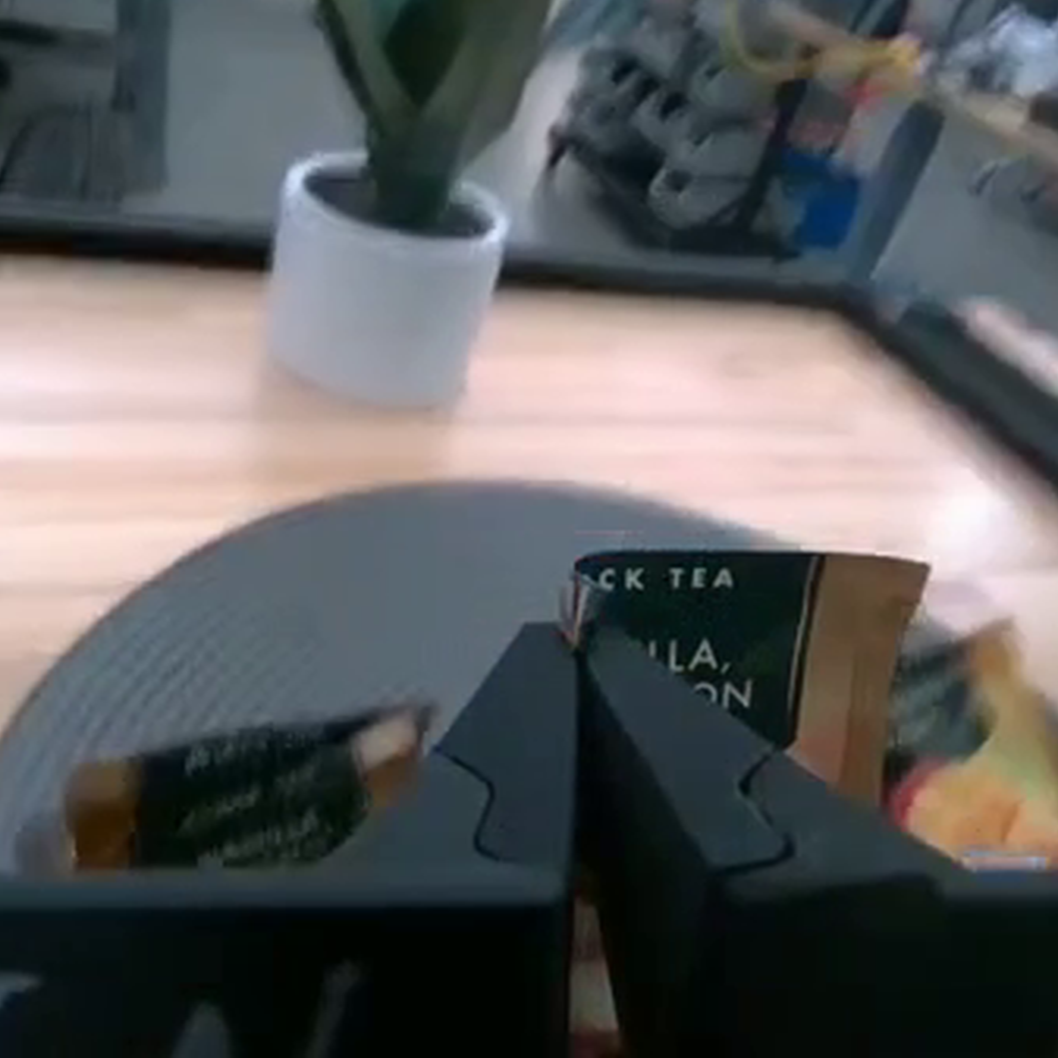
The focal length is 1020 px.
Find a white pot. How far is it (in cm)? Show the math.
Position in the image: (381, 293)
Endpoints: (273, 255), (483, 307)
Span in the image = √((483 − 273)² + (307 − 255)²) = 216 px
Real span ≈ 8.8 cm
Distance = focal length × real span ÷ span in the image = 1020 × 8.8 ÷ 216 = 41.6 cm
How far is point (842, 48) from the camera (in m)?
2.339
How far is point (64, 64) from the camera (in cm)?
264.8
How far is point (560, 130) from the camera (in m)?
3.576
